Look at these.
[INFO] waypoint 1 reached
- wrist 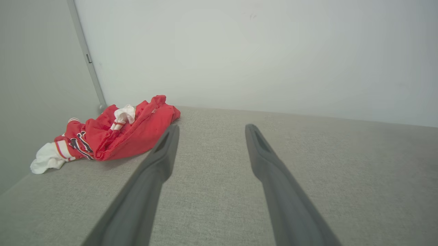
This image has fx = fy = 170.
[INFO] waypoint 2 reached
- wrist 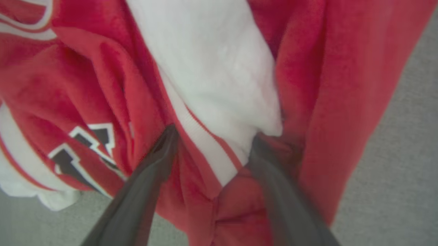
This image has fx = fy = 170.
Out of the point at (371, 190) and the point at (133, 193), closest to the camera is the point at (133, 193).
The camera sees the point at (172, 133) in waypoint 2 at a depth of 9.1 cm.
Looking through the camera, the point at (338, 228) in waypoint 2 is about 10.9 cm away.
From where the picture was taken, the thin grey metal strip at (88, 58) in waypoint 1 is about 68.8 cm away.
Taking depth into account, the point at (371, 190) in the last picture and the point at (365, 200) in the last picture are 0.8 cm apart.
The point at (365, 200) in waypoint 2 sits 10.5 cm from the camera.
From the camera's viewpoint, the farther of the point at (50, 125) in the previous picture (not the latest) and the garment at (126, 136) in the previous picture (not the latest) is the point at (50, 125) in the previous picture (not the latest).
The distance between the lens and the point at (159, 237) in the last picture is 11.8 cm.
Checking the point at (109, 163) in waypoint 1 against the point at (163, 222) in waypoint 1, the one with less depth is the point at (163, 222) in waypoint 1.
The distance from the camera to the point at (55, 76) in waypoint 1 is 58.1 cm.
